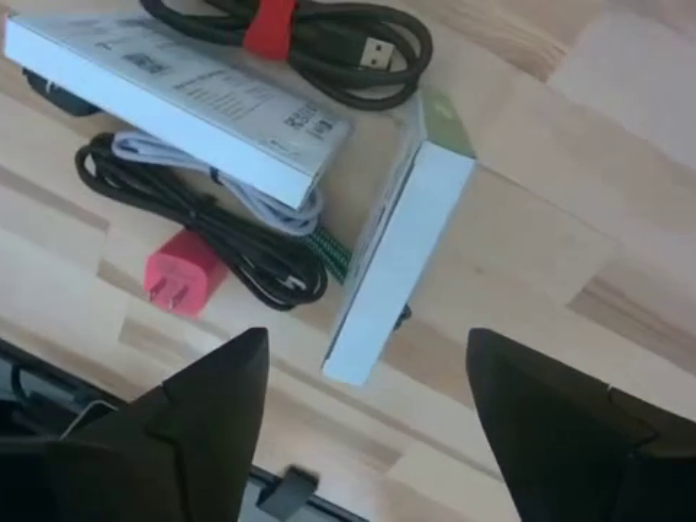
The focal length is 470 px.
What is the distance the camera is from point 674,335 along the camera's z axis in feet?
0.860

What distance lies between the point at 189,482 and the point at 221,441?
0.039 ft

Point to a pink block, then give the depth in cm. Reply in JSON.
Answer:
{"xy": [180, 279], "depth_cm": 24.5}

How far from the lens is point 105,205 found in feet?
0.904

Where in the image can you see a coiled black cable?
[208, 218]

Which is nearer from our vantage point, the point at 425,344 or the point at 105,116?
the point at 105,116

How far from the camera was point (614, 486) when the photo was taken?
63mm

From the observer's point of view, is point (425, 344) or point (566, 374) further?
point (425, 344)

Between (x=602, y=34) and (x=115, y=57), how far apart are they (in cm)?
19.7

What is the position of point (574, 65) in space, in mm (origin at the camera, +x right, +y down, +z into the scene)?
(100, -86, 211)

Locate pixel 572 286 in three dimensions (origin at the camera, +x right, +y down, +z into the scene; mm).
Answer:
(120, 14, 258)

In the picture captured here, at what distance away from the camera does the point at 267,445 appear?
34.7 centimetres

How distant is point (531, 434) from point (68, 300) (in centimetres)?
32.1

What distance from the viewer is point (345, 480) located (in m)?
0.351

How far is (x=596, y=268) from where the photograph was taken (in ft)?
0.824

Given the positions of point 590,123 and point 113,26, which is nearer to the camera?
point 113,26

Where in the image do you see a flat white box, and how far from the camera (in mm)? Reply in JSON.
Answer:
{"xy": [180, 100], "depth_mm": 160}

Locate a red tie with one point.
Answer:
(270, 29)

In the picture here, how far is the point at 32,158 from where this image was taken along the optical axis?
0.268 m

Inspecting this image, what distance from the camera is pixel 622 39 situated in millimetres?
205

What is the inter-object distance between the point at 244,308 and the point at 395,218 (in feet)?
0.613
